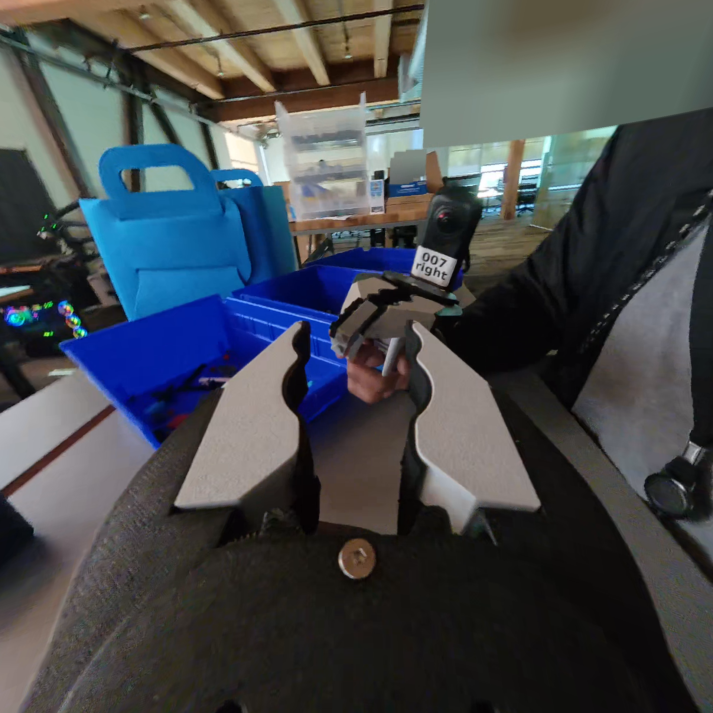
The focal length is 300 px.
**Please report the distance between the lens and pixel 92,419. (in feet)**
1.3 ft

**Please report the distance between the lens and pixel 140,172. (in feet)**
16.0 ft

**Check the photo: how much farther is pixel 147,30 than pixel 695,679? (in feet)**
13.4 ft

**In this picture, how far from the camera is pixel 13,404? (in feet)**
6.6 ft

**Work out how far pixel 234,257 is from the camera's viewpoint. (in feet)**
1.8 ft

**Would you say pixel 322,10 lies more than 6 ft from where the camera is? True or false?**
True

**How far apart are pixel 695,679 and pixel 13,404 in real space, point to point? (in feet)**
10.3 ft

